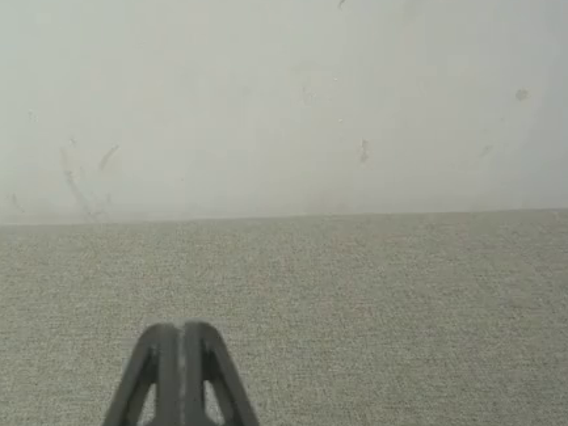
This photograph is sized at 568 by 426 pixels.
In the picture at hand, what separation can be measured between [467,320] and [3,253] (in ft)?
0.961

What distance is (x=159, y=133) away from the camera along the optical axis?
1.869ft

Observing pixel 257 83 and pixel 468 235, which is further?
pixel 257 83

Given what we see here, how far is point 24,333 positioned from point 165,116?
276mm

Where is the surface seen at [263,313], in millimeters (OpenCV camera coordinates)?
(-12, 55, 350)

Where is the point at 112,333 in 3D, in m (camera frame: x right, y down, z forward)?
(-0.091, 0.064, 0.332)

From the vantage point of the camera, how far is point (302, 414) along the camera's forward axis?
0.285 metres

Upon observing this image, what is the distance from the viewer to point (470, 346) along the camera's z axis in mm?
328

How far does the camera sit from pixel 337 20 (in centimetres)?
53.2

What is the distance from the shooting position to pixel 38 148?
569 millimetres

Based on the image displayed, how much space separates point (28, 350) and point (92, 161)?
28.7 centimetres

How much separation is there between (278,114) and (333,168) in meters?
0.074

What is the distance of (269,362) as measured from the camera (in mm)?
315

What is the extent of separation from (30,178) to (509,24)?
43.1cm

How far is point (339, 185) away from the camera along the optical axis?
61.0cm

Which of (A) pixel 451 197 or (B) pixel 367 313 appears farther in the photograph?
(A) pixel 451 197

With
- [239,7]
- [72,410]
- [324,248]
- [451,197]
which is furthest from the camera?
[451,197]

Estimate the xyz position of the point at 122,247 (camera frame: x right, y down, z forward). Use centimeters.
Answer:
(-10.9, 2.3, 42.6)

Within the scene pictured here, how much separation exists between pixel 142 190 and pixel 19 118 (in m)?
0.127

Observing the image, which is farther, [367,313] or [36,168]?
[36,168]

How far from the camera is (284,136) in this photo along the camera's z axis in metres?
0.580

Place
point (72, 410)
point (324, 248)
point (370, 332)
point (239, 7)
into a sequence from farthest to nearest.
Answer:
point (239, 7) → point (324, 248) → point (370, 332) → point (72, 410)

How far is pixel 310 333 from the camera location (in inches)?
13.18
